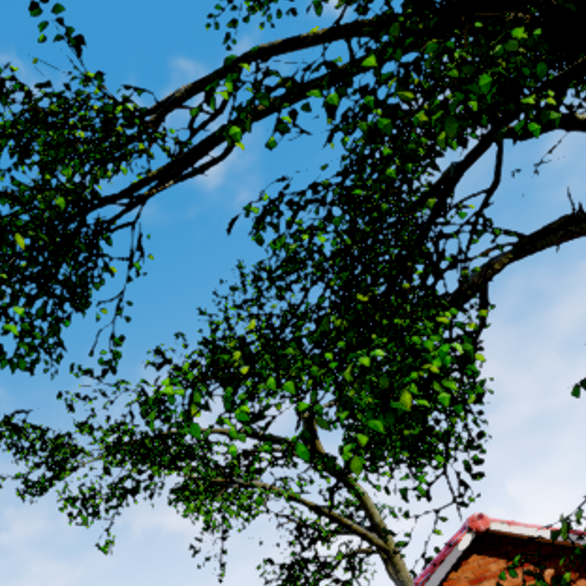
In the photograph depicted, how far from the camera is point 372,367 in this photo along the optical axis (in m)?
7.75

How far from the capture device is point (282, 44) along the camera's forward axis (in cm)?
1471

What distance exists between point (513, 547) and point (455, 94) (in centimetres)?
1063

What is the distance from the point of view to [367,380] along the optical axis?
8.19m

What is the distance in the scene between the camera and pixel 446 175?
9094mm

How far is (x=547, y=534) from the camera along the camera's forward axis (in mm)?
11542

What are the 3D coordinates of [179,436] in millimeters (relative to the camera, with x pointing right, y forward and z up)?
(-4874, 24241, -6111)

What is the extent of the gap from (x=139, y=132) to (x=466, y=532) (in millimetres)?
10726

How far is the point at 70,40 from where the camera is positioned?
457cm

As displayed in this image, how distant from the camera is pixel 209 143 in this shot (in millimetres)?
7455

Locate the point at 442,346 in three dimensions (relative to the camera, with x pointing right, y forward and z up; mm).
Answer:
(1691, 7539, -708)

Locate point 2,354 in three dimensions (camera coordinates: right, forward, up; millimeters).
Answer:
(-1976, 3790, -412)

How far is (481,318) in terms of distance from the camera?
15.2 metres

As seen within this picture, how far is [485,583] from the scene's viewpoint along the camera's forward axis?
11.2 m
